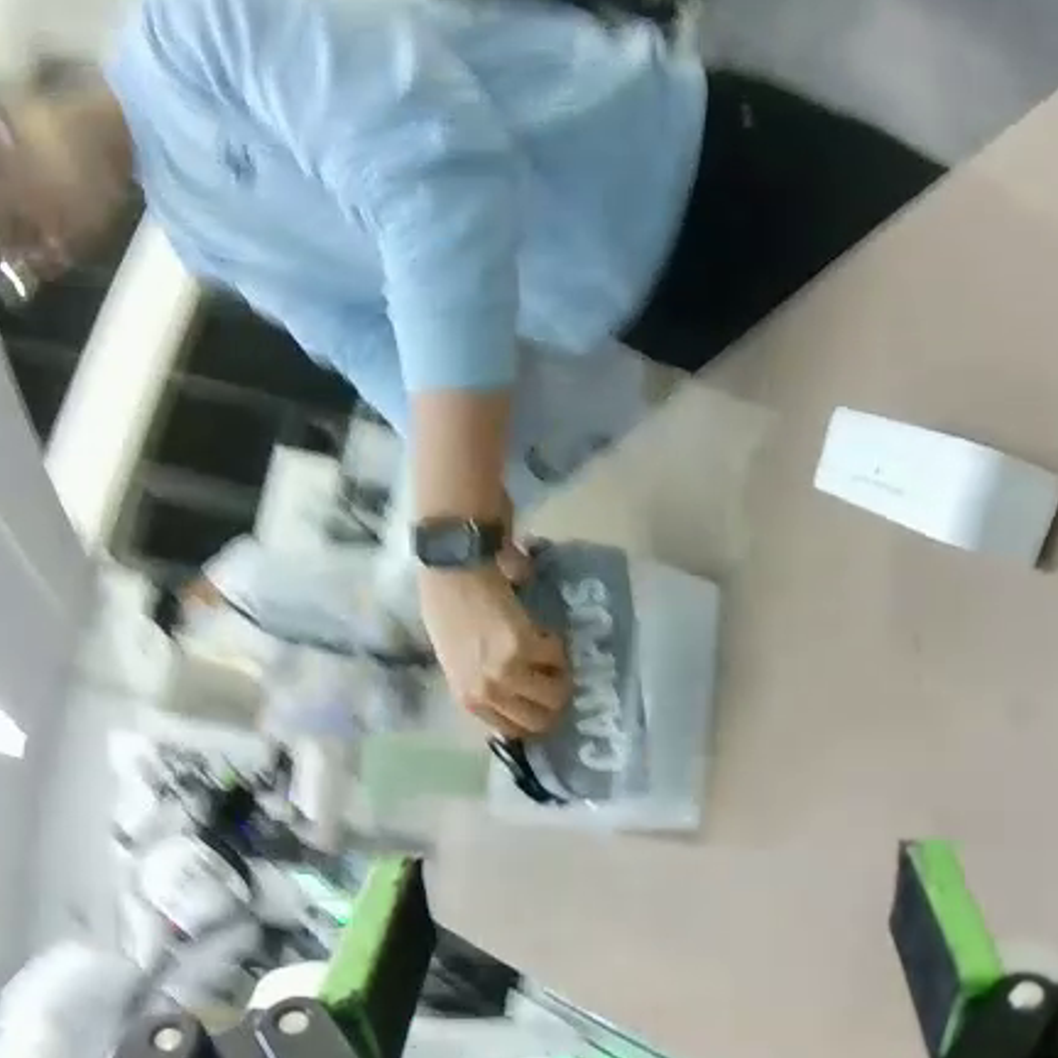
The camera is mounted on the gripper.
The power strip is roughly 4.8 centimetres across.
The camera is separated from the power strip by 39.3 centimetres.
